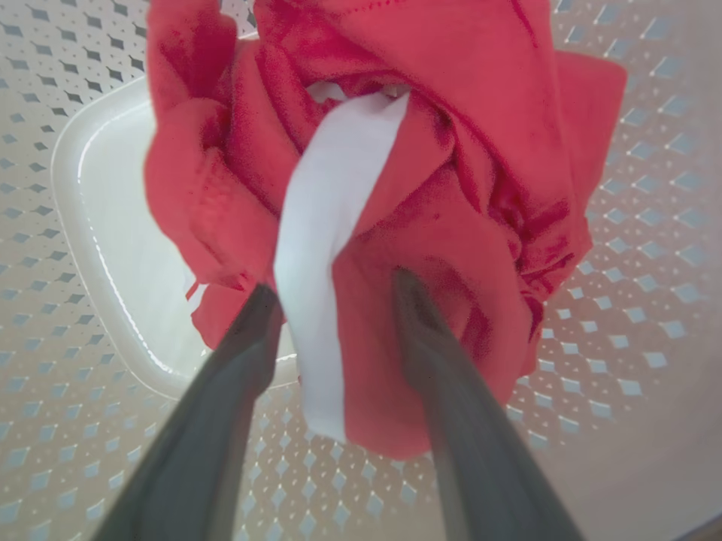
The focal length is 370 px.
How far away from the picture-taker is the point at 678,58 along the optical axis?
0.402 ft

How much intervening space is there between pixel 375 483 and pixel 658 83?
0.608 ft

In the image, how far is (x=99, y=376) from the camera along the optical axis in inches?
7.42

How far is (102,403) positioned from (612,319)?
247 millimetres

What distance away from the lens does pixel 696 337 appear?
133mm

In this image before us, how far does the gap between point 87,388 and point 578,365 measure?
0.766 feet

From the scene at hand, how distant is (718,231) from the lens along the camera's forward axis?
127 millimetres

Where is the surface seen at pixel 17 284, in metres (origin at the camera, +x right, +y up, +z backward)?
(-0.158, -0.007, -0.159)

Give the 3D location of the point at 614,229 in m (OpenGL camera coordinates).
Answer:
(0.114, 0.018, -0.167)

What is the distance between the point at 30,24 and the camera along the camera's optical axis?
130mm

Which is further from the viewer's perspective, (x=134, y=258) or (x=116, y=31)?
(x=134, y=258)

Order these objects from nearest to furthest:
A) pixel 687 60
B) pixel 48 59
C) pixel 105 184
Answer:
pixel 687 60
pixel 48 59
pixel 105 184

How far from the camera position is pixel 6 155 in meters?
0.155

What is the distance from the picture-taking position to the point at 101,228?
20.5 centimetres

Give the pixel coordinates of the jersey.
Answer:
(470, 151)

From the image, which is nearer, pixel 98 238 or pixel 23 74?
pixel 23 74

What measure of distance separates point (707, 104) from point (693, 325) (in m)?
0.077

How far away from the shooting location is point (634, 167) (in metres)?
0.152
